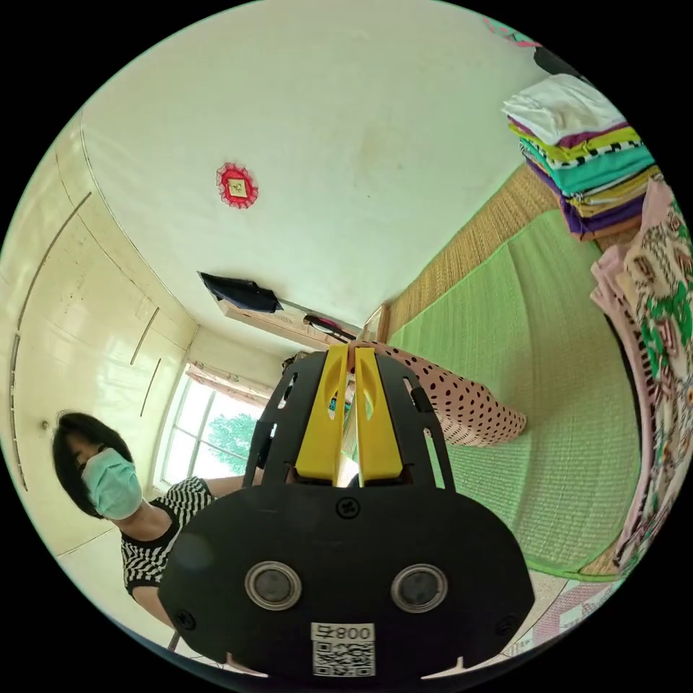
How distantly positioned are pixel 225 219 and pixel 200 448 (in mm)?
3729

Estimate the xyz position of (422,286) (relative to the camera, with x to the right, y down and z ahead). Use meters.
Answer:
(0.354, -0.314, 0.908)

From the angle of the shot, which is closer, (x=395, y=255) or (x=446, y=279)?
(x=446, y=279)

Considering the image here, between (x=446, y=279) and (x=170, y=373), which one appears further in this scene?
(x=170, y=373)

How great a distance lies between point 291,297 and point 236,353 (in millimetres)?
2243

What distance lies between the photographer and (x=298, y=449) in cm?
6.5

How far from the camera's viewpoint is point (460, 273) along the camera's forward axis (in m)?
0.628

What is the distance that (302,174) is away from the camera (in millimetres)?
605

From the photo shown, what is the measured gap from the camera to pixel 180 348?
2725 mm

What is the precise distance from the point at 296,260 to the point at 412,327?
780mm

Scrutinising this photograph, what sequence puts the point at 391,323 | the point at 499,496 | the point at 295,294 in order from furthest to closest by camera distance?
the point at 295,294 → the point at 391,323 → the point at 499,496

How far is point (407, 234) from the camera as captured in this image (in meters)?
0.783

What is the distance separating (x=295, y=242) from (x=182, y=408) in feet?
12.201

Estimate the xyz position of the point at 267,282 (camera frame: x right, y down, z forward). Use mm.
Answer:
(-617, -523, 1399)

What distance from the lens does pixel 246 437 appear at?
3028 mm

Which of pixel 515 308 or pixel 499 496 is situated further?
pixel 515 308

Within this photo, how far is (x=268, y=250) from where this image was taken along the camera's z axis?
106.7 cm

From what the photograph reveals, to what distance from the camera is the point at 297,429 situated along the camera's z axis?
71 mm

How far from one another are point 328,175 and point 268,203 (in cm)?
34.2

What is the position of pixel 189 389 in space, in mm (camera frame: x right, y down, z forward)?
(-2911, 678, 2965)

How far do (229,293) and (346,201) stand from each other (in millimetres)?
1236

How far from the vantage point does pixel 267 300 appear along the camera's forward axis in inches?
58.04

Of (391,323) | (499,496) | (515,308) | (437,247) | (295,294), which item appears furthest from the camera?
(295,294)
